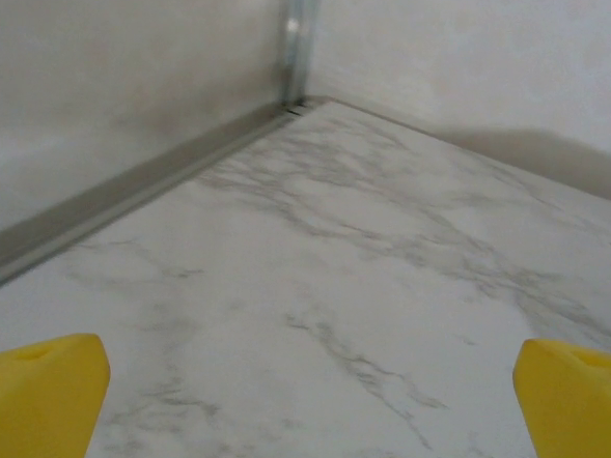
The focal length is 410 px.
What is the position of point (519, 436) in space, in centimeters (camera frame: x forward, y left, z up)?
(20.1, -10.8, -10.5)

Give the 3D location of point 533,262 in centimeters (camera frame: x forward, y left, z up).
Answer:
(31.5, -17.9, -2.6)

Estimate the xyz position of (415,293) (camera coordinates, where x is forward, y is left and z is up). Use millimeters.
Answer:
(271, -73, -43)

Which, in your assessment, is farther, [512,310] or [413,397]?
[512,310]

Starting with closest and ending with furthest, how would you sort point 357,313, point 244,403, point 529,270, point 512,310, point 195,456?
point 195,456
point 244,403
point 357,313
point 512,310
point 529,270

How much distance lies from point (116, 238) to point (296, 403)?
16.2 centimetres

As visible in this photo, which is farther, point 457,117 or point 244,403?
point 457,117

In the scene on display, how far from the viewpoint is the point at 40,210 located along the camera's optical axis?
0.309 meters

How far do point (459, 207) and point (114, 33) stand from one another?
312mm

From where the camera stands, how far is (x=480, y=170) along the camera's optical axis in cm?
42.5

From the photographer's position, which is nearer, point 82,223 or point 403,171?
point 82,223

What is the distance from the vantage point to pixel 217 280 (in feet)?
0.836

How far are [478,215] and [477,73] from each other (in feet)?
0.575

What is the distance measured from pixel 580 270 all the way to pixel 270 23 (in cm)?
39.7

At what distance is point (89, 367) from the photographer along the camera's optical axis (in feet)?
0.290

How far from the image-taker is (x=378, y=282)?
274 mm

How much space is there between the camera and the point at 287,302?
0.249 metres

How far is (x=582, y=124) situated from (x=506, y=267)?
0.212 m

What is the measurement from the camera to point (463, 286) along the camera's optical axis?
282 millimetres

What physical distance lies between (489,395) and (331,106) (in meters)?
0.384

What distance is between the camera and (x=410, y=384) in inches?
8.49

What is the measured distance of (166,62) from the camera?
35.6 cm

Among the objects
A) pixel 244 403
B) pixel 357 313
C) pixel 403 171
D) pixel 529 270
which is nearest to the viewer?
pixel 244 403
